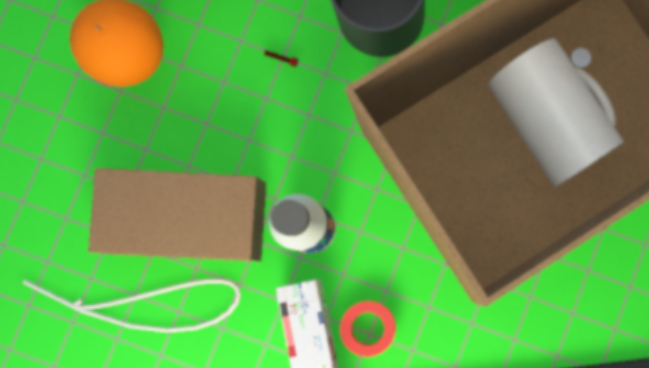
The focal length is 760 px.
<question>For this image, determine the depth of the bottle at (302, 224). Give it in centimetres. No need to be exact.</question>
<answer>64 cm</answer>
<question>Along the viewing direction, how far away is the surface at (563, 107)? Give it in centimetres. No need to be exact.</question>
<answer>66 cm</answer>
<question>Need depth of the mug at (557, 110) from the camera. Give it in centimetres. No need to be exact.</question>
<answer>66 cm</answer>
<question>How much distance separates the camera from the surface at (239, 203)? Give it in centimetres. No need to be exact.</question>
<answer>72 cm</answer>
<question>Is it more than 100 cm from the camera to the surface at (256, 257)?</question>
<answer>no</answer>
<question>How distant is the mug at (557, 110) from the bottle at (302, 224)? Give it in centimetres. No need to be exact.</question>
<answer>25 cm</answer>
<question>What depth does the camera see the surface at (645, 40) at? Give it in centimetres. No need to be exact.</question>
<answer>74 cm</answer>
